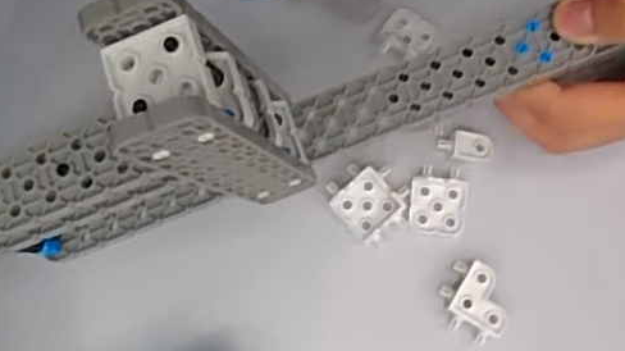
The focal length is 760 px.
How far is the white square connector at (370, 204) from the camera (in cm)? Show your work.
Endpoints: (349, 166), (395, 225)
True span ≈ 3.3 cm
Apparent span = sqrt((395 - 349)^2 + (225 - 166)^2) = 75 px
Distance = focal length * true span / apparent span = 760 * 3.3 / 75 = 33.4 cm
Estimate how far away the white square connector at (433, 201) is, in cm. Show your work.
Endpoints: (431, 167), (431, 234)
True span ≈ 3.0 cm
Apparent span = 234 - 167 = 67 px
Distance = focal length * true span / apparent span = 760 * 3.0 / 67 = 34.0 cm
